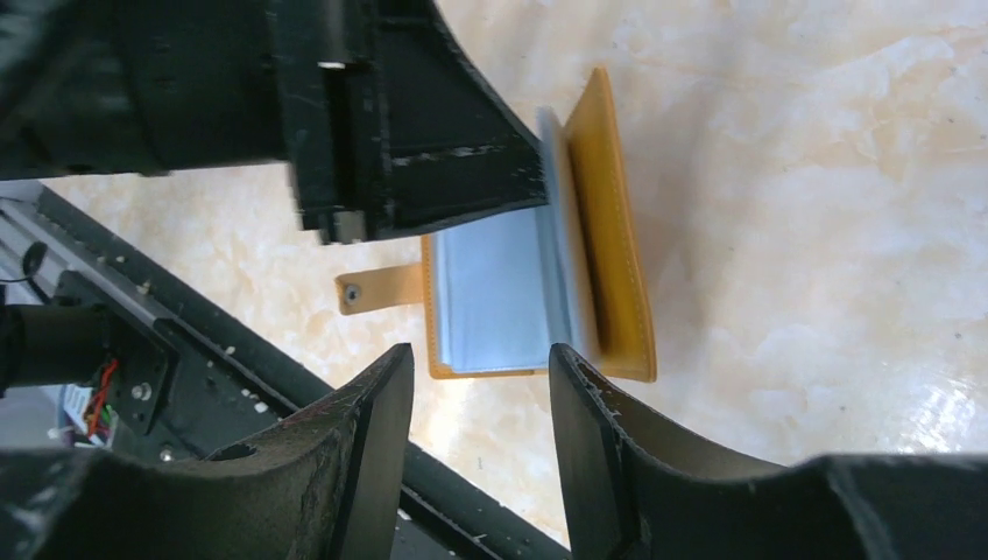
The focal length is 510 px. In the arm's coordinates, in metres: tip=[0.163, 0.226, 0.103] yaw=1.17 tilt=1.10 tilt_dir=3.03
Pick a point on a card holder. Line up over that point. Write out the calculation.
Card holder: pixel (379, 288)
Going straight down, the gripper lands at: (583, 356)
Gap right in the picture ≈ -0.102 m
Gap up in the picture ≈ 0.035 m
Picture right, in the arm's axes = (cos(yaw), sin(yaw)) = (cos(1.17), sin(1.17)) = (0.390, 0.921)
Picture up, in the arm's axes = (-sin(yaw), cos(yaw)) = (-0.921, 0.390)
Move = gap right * picture right + gap up * picture up = -0.102 * (0.390, 0.921) + 0.035 * (-0.921, 0.390) = (-0.072, -0.080) m
Goal = tip + move = (0.163, 0.226) + (-0.072, -0.080) = (0.091, 0.146) m
Distance to move = sqrt((-0.072)^2 + (-0.080)^2) = 0.108 m
Already lined up (within 0.02 m)? 0.108 >= 0.02, so no
